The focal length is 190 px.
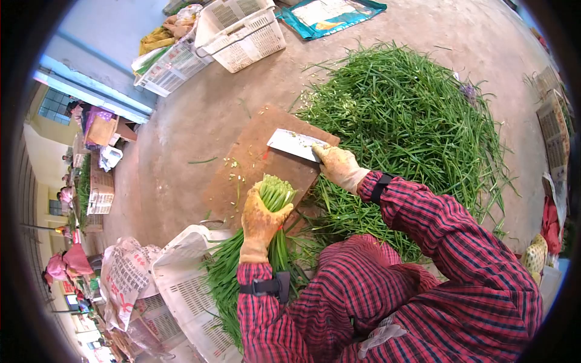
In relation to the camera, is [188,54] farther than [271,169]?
Yes

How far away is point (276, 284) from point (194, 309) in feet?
2.415

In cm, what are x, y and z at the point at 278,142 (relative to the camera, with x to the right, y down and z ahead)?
(-5.8, -11.1, 55.6)

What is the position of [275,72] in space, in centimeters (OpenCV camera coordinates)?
(-13.0, -61.6, 94.1)

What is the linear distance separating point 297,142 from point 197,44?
32.81 inches

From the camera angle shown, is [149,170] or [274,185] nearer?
[274,185]

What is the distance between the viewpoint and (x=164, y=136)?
1169 millimetres

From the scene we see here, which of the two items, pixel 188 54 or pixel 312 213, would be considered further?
pixel 188 54

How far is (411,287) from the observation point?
0.285 metres

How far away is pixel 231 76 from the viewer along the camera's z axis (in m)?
1.036

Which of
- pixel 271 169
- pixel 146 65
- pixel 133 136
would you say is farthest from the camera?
pixel 133 136

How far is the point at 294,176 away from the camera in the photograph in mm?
548

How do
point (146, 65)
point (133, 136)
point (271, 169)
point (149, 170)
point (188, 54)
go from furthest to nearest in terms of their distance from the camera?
point (133, 136), point (149, 170), point (188, 54), point (146, 65), point (271, 169)

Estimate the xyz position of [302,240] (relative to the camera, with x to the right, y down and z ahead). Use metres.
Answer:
(0.020, 0.262, 0.768)

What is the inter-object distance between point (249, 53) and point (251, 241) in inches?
42.14

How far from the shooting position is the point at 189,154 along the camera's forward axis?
1021 millimetres

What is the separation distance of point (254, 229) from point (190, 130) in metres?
1.037

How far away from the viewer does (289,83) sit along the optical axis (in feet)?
2.962

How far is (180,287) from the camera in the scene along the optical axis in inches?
26.31

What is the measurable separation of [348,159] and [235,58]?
38.83 inches

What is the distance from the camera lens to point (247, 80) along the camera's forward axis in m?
0.982

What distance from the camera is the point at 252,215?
0.377m

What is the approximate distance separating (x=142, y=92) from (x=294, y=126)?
4.841 ft
